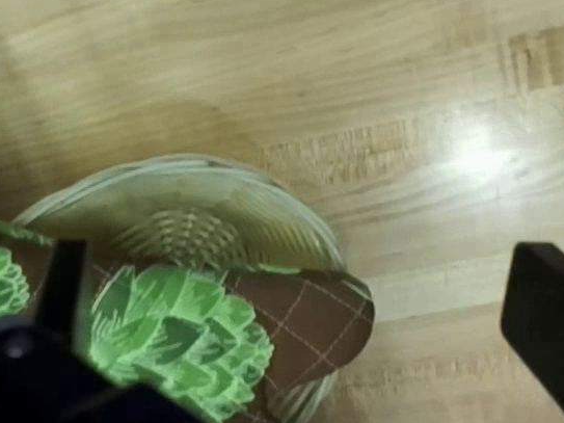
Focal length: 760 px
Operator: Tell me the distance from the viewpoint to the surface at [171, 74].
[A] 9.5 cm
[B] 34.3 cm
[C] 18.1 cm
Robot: [B] 34.3 cm
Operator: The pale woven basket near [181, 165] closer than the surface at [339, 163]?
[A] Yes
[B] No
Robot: [A] Yes
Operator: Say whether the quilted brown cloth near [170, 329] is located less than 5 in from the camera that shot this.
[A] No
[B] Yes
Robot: [A] No
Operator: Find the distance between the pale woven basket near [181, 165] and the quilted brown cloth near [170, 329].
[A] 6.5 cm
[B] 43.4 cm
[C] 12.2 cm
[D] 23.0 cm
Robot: [A] 6.5 cm
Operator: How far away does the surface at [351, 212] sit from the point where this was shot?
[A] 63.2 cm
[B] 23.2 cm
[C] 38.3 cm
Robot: [C] 38.3 cm
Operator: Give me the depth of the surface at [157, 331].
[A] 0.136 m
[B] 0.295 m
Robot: [B] 0.295 m
